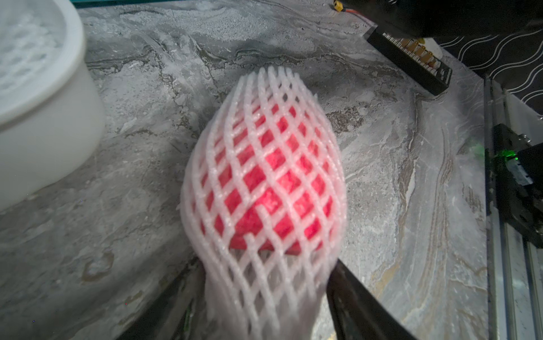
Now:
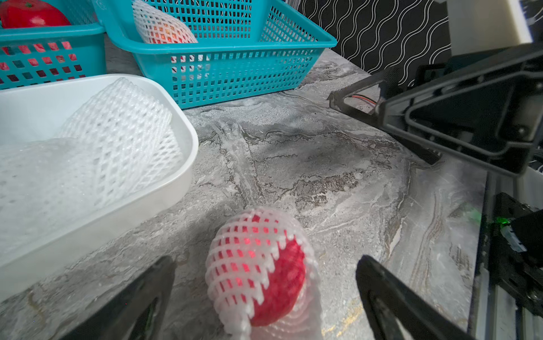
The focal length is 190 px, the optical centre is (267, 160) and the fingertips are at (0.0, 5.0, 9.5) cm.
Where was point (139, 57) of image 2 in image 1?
out of view
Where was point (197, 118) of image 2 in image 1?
[114, 22]
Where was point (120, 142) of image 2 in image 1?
out of view
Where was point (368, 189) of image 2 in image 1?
[375, 127]
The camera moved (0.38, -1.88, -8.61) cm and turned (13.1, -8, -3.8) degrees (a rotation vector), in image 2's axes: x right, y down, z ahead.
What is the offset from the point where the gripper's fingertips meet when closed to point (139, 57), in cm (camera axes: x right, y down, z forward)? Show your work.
Same point in image 1: out of view, so can't triangulate
Depth by eye ≈ 20.5 cm
Right of the camera ≈ -13.8 cm
Down from the camera ≈ -10.4 cm
From the fingertips = (right, down, depth) − fingertips = (-13.8, -10.4, 20.5) − (0.0, 5.0, 9.5) = (-13.8, -15.4, 11.0) cm
Between the fingers? no
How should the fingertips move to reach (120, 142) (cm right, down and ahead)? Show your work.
Same point in image 1: out of view, so can't triangulate
Depth by eye ≈ 17.1 cm
Right of the camera = (x − centre x) × depth / focal length = (120 − 267) × 17.1 / 190 = -13.2 cm
Down from the camera = (y − centre y) × depth / focal length = (142 − 160) × 17.1 / 190 = -1.6 cm
From the fingertips = (right, down, depth) − fingertips = (-13.2, -1.6, 17.1) − (0.0, 5.0, 9.5) = (-13.2, -6.6, 7.6) cm
Between the fingers? no
